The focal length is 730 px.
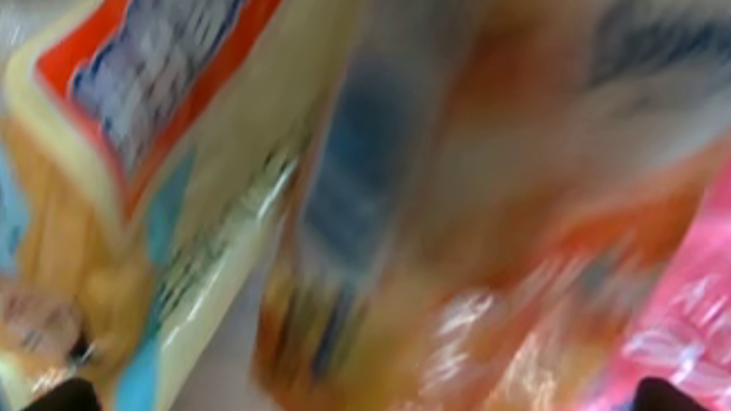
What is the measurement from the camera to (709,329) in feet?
0.39

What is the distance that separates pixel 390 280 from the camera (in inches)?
3.55

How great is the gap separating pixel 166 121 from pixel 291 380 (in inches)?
2.07

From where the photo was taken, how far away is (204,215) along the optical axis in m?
0.12

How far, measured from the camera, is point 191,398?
0.23 metres

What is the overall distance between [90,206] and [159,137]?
25mm

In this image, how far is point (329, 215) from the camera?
9.1 centimetres

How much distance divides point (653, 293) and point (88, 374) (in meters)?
0.11

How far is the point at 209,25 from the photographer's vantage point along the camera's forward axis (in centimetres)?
11.7

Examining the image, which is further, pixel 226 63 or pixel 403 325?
pixel 226 63

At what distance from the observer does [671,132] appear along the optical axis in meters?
0.09

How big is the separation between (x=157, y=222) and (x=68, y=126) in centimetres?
3.3

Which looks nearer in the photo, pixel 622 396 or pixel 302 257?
pixel 302 257

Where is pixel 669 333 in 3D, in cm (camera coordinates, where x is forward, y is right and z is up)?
(12.1, 4.9, -2.1)

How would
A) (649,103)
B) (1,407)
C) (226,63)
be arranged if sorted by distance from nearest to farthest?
(649,103) < (226,63) < (1,407)

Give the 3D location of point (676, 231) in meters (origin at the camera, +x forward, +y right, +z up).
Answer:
(0.099, 0.042, -0.003)

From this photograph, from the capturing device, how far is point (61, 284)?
14.4cm

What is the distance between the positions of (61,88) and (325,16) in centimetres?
6.7

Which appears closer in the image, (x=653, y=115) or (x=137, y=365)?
(x=653, y=115)

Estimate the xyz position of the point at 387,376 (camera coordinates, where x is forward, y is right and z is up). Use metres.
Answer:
(0.096, 0.003, -0.022)

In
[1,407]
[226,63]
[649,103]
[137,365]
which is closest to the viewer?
[649,103]

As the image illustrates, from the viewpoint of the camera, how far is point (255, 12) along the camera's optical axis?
0.11 m

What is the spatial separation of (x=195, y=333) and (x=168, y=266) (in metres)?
0.01
